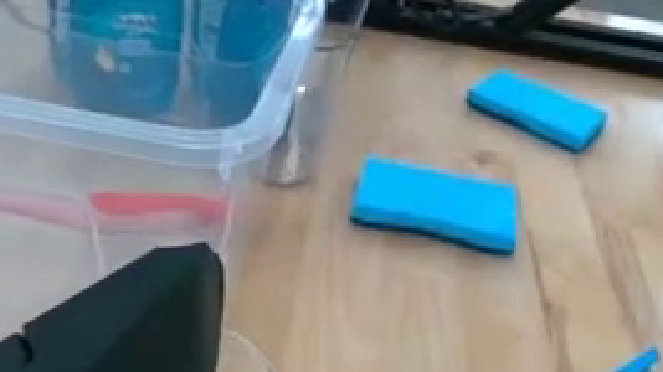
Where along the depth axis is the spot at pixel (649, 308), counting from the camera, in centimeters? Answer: 48.0
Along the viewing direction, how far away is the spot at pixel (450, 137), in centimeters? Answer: 62.2
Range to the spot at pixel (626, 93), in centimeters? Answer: 74.9
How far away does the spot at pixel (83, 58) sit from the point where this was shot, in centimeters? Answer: 49.9
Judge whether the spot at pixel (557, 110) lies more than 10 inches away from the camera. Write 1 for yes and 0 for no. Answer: 1
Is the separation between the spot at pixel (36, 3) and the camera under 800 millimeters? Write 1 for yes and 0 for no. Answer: 1
